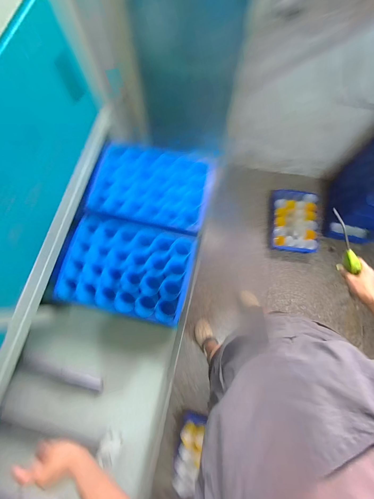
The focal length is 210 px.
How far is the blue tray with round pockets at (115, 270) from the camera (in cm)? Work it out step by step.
Edge pixels: (65, 253), (188, 282)
Real size ≈ 40.4 cm
Size in pixels = sqrt((188 - 65)^2 + (282 - 253)^2) = 126 px
Distance from the camera = focal length * real size / size in pixels = 210 * 40.4 / 126 = 67.3 cm
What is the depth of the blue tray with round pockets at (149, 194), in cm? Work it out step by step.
Edge pixels: (95, 172), (208, 198)
Real size ≈ 41.4 cm
Size in pixels = sqrt((208 - 95)^2 + (198 - 172)^2) = 116 px
Distance from the camera = focal length * real size / size in pixels = 210 * 41.4 / 116 = 74.9 cm
